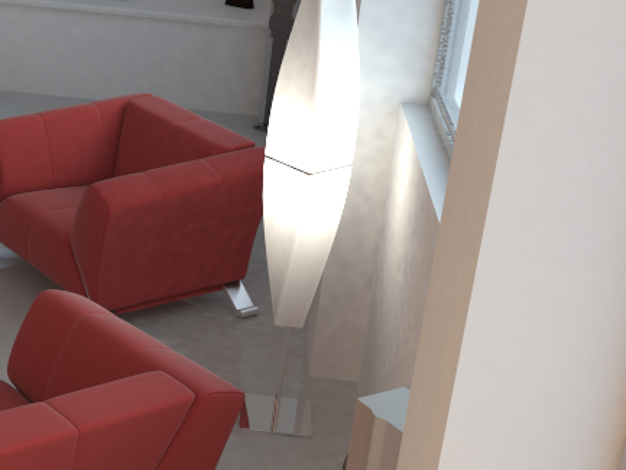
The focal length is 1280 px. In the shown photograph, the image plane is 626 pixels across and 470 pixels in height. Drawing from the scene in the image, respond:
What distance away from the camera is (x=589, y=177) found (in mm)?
2061

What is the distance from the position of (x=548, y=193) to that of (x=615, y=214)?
113 millimetres

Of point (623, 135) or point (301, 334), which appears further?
point (301, 334)

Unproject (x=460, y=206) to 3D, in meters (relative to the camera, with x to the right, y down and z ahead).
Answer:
(0.26, -0.05, 2.31)

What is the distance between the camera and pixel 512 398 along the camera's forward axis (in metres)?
2.20

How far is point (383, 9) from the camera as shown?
15.7 ft

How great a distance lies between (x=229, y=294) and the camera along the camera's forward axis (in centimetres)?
577

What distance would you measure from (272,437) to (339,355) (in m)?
0.60

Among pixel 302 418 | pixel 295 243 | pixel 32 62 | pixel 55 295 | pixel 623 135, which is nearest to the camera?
pixel 623 135

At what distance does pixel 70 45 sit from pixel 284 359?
170 inches

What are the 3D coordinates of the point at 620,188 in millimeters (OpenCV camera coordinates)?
(479, -72, 2069)

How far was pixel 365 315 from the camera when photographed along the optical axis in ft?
17.2

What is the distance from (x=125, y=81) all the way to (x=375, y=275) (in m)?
4.01

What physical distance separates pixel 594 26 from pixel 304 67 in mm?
2485

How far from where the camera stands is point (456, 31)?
4617mm

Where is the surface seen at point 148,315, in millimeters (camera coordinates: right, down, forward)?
(-734, 361, 5668)

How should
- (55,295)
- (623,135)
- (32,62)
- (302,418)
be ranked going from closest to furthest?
(623,135), (55,295), (302,418), (32,62)

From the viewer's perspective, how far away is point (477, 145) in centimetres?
222

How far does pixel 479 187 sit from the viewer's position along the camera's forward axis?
7.10 ft

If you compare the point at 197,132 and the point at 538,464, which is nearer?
the point at 538,464

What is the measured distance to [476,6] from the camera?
168 inches

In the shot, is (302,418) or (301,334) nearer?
(302,418)

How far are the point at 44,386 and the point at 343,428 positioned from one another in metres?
1.37
